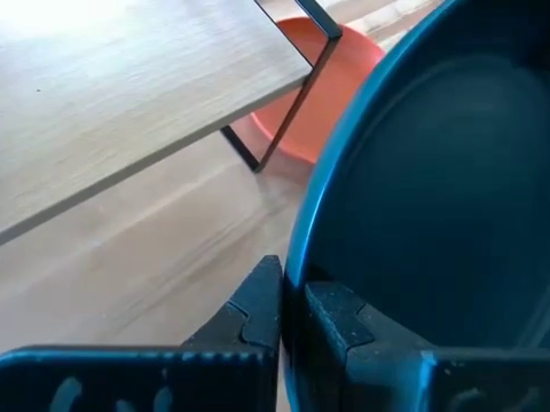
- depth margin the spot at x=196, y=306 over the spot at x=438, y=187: 6.5 inches
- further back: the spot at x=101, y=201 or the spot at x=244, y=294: The spot at x=101, y=201
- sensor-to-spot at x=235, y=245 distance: 13.2 inches
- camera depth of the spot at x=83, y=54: 7.7 inches
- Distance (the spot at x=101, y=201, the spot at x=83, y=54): 5.9 inches
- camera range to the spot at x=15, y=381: 1.3 inches
